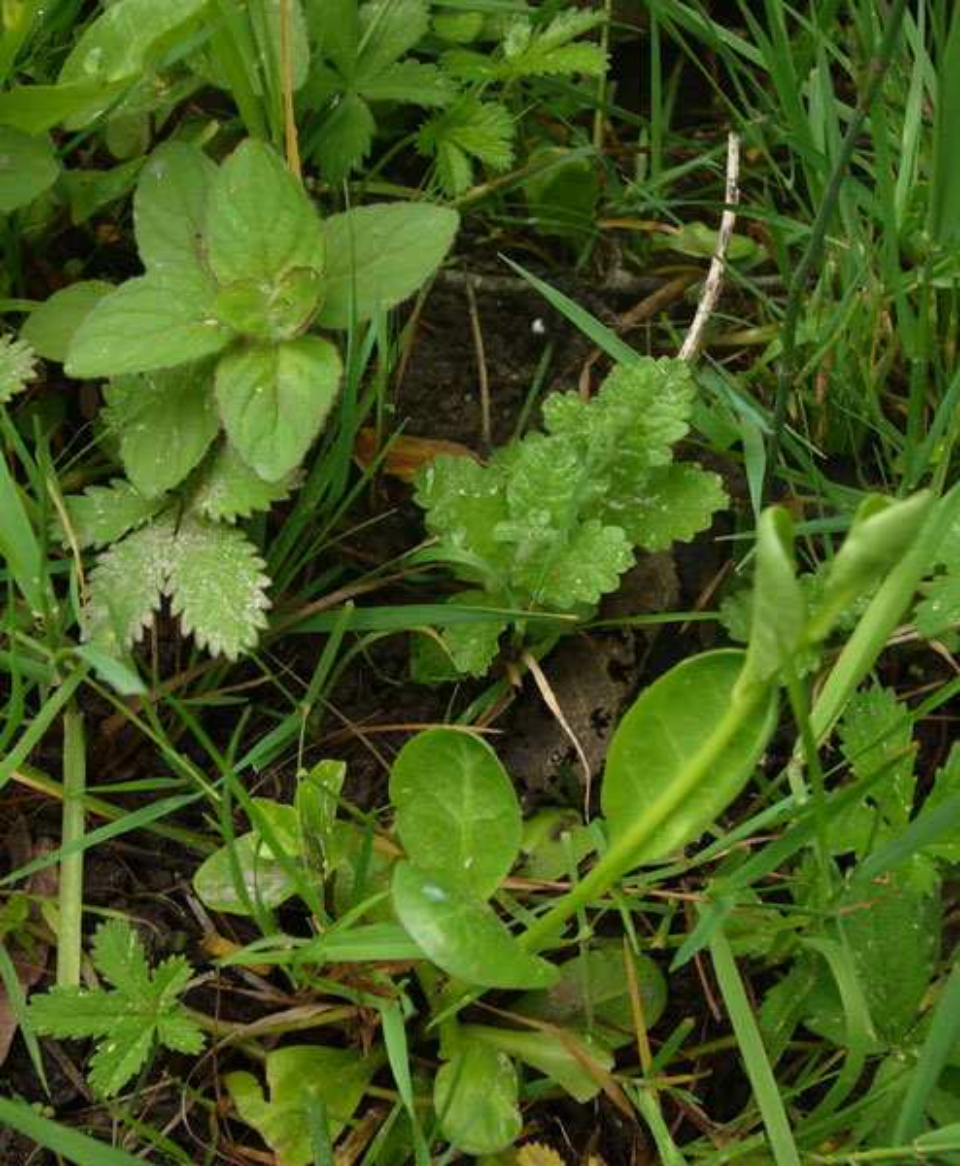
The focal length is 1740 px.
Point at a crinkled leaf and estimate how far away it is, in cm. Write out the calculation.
Location: (121, 1009)
Opposite edges: (57, 1036), (189, 966)
Span in the image = √((189 − 57)² + (1036 − 966)²) = 149 px
Real span ≈ 3.4 cm
Depth = focal length × real span / span in the image = 1740 × 3.4 / 149 = 39.7 cm
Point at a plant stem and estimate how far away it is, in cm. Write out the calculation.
Location: (74, 857)
Opposite edges: (68, 986), (74, 706)
Span in the image = √((74 − 68)² + (986 − 706)²) = 280 px
Real span ≈ 6.6 cm
Depth = focal length × real span / span in the image = 1740 × 6.6 / 280 = 41.0 cm
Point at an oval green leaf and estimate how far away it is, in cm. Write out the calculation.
Location: (685, 753)
Opposite edges: (615, 846), (743, 653)
Span in the image = √((743 − 615)² + (846 − 653)²) = 232 px
Real span ≈ 4.4 cm
Depth = focal length × real span / span in the image = 1740 × 4.4 / 232 = 33.0 cm
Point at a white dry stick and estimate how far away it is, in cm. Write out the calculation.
Location: (720, 257)
Opposite edges: (688, 362), (739, 137)
Span in the image = √((739 − 688)² + (362 − 137)²) = 231 px
Real span ≈ 6.3 cm
Depth = focal length × real span / span in the image = 1740 × 6.3 / 231 = 47.5 cm
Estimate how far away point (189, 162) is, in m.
0.424
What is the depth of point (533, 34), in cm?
49.7
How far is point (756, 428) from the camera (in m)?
0.446
